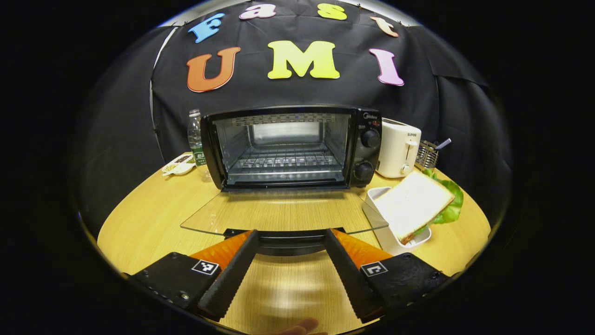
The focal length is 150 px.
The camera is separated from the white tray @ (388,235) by 155 millimeters.
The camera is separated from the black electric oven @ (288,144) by 454 millimeters.
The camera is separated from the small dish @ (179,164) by 416 millimeters.
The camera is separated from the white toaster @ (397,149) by 283 millimeters.
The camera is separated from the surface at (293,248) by 138 millimeters.
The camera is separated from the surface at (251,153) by 387 millimeters.
